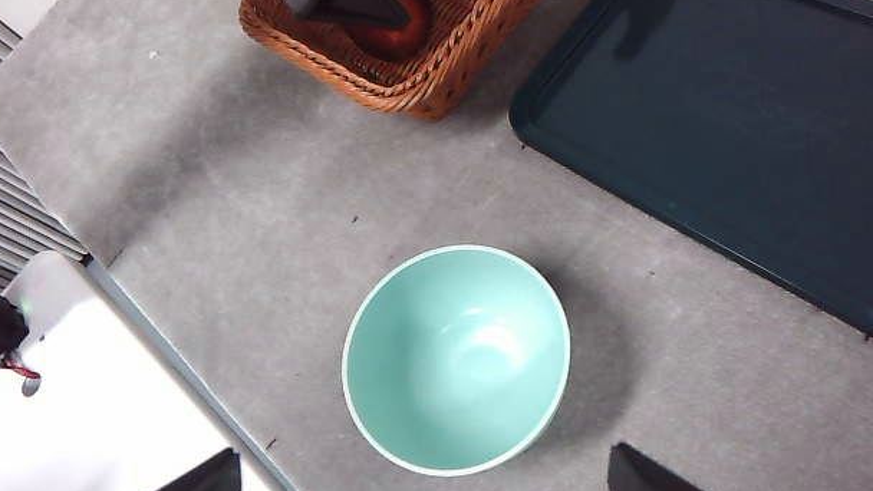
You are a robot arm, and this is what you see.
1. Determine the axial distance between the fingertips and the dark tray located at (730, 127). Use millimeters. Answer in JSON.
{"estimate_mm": 269}
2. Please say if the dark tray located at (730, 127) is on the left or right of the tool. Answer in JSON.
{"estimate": "right"}
